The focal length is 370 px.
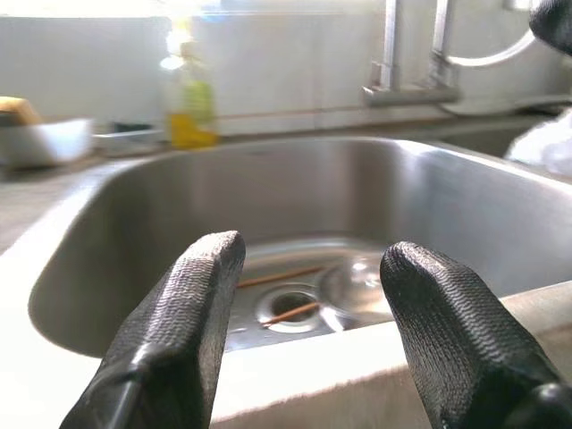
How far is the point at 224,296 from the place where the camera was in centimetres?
8.1

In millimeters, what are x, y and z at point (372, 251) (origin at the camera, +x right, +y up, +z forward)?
(137, -61, 597)

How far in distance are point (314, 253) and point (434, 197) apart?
0.215 metres

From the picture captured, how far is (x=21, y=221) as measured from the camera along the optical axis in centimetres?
28.8

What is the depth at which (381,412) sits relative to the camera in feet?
0.366

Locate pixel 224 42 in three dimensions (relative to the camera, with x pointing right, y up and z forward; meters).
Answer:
(-0.095, 0.256, 0.542)

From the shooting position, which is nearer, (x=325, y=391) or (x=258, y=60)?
(x=325, y=391)

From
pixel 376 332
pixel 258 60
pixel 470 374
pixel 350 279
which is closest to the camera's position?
pixel 470 374

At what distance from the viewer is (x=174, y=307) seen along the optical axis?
62 millimetres

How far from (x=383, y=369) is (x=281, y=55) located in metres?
0.540

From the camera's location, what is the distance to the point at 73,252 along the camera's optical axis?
0.270m

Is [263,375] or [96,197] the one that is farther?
[96,197]

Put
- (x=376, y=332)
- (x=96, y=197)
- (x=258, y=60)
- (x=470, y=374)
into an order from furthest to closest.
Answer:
(x=258, y=60)
(x=96, y=197)
(x=376, y=332)
(x=470, y=374)

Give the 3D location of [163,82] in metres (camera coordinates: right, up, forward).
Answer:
(-0.172, 0.180, 0.499)

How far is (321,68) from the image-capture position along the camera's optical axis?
1.946 ft

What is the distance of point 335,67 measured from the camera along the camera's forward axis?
59.8 cm

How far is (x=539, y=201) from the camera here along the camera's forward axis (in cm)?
34.5

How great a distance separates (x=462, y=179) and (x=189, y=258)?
0.429m

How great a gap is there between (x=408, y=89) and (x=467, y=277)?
52.4 cm

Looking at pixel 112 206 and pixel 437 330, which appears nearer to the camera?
pixel 437 330

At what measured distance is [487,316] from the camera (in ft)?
0.207

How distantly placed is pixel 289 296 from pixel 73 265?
31.6cm

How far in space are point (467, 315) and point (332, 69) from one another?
0.593m
